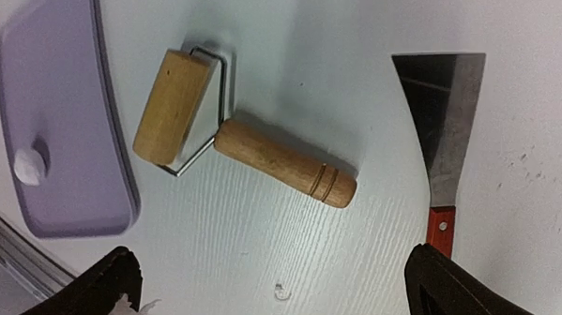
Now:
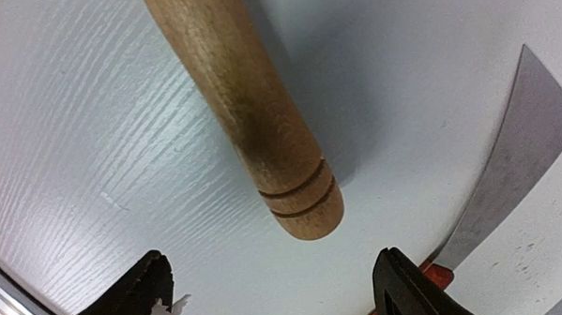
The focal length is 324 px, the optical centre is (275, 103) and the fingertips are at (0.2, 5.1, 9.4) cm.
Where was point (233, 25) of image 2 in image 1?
[251, 139]
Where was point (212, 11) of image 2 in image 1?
[241, 139]
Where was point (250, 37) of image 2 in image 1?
[260, 137]
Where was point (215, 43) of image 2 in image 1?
[249, 149]
